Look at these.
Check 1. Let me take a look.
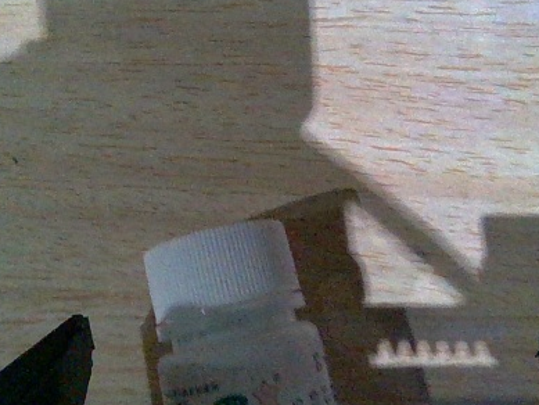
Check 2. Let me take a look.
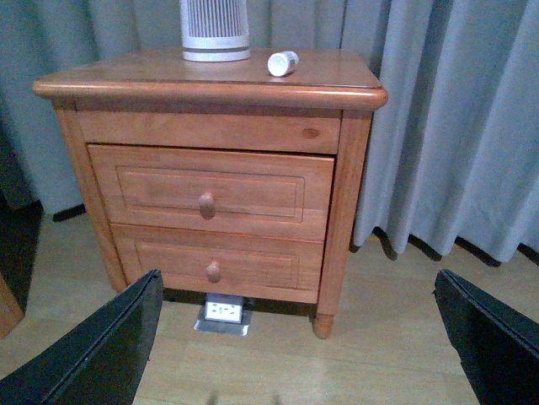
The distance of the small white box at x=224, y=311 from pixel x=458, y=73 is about 27.3 inches.
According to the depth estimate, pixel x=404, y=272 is 34.0 inches from the camera.
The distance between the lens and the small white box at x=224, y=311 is 28.6 inches.
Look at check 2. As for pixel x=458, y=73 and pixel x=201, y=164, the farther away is pixel x=458, y=73.
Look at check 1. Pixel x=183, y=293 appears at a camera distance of 3.7 inches.
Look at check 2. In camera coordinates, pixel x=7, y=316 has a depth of 27.7 inches.
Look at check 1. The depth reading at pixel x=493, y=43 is 5.0 inches.
